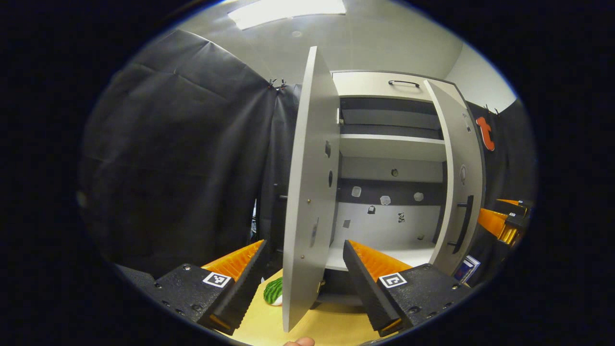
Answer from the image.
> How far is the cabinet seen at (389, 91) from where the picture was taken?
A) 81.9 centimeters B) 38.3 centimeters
B)
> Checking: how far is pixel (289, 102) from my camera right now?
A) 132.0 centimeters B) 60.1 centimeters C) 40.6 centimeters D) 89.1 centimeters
D)
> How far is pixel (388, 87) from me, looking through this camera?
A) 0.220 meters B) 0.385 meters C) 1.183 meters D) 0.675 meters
B)
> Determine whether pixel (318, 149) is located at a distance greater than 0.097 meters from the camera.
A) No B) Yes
B)
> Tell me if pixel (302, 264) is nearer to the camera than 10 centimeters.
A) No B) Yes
A)
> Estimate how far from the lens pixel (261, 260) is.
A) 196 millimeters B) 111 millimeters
B)
